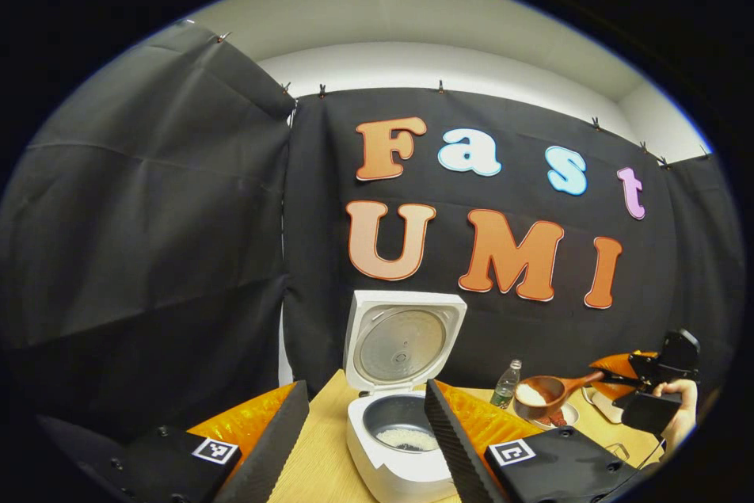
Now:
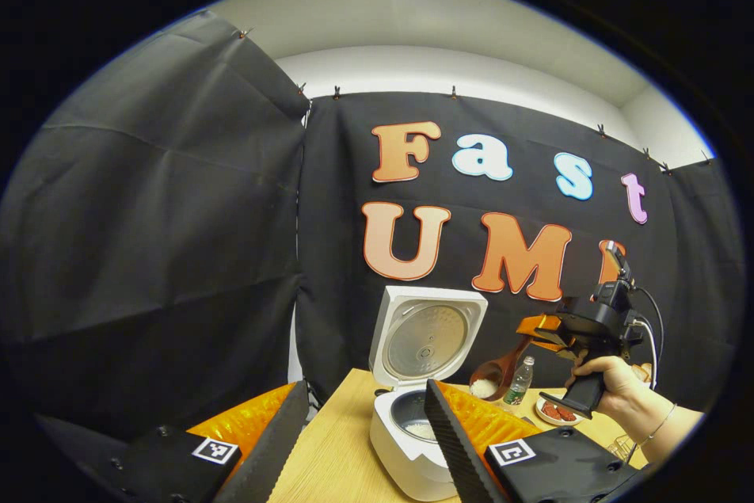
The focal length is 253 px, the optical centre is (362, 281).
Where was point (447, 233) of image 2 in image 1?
[432, 231]
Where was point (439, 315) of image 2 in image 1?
[413, 320]
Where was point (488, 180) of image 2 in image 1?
[475, 175]
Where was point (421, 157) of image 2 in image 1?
[406, 153]
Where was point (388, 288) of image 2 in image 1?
[356, 293]
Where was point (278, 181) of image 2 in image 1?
[261, 182]
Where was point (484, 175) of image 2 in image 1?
[471, 171]
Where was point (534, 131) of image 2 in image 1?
[524, 124]
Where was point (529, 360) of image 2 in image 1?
[516, 363]
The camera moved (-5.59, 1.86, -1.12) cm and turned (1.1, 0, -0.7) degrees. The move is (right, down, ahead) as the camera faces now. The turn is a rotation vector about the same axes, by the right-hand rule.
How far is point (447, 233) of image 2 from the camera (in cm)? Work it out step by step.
Match in image 1: (432, 231)
Lens distortion: too large to triangulate
Estimated depth ≈ 82.2 cm
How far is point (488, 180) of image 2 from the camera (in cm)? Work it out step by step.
Match in image 1: (475, 175)
Lens distortion: too large to triangulate
Estimated depth ≈ 75.3 cm
